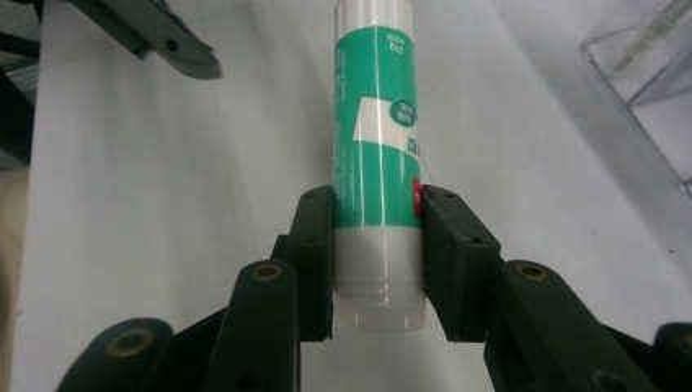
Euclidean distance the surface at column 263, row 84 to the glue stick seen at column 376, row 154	13.4 centimetres.
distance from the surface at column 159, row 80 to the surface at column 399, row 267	19.1 centimetres.
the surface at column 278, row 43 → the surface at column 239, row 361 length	19.2 centimetres.
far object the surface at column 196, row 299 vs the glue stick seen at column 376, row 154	The surface at column 196, row 299.
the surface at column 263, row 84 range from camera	19.3 centimetres.
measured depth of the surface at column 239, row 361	4.9 centimetres.
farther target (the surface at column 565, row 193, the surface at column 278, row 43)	The surface at column 278, row 43.
